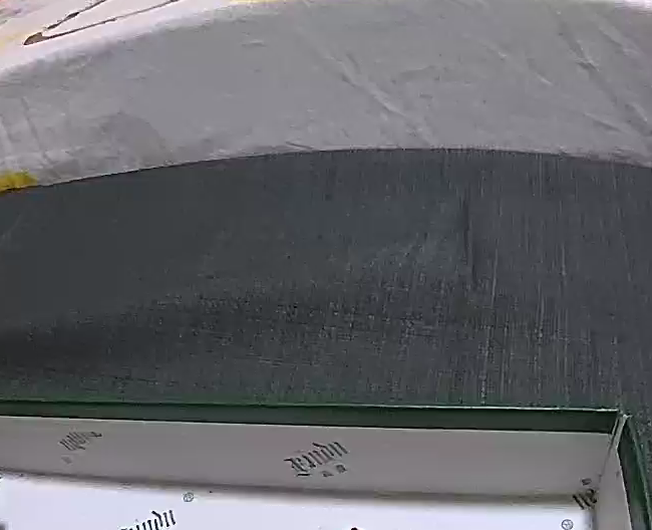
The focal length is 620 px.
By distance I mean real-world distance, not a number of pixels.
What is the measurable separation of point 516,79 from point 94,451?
0.293 meters

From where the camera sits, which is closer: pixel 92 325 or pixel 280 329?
pixel 280 329

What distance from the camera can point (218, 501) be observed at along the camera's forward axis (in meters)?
0.164

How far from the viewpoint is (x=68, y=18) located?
23.59 inches

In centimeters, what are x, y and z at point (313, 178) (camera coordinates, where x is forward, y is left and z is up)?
(34.3, 0.7, 4.9)

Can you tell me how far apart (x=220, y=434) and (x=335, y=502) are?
0.037 metres

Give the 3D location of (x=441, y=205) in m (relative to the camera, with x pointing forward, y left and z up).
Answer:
(0.303, -0.057, 0.031)

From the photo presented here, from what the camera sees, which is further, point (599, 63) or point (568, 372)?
point (599, 63)

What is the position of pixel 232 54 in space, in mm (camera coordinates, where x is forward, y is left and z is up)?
(378, 60, 137)

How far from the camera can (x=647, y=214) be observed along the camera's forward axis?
0.277m

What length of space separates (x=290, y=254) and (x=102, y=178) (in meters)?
0.192

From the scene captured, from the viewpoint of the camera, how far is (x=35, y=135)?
0.438 meters

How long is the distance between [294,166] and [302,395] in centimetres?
17.9

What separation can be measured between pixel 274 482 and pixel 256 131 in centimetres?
27.2

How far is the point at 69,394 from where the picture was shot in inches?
9.11

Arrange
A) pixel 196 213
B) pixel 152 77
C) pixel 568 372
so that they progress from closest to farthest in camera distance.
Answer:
pixel 568 372
pixel 196 213
pixel 152 77

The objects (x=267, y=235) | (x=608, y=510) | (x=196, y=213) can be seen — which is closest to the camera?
(x=608, y=510)

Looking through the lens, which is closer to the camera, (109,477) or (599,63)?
(109,477)

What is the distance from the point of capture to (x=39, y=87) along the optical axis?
0.427 metres

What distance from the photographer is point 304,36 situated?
362mm

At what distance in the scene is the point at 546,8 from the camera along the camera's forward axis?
1.034ft

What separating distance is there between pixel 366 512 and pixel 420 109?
26.2 centimetres

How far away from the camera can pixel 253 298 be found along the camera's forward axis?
263 mm
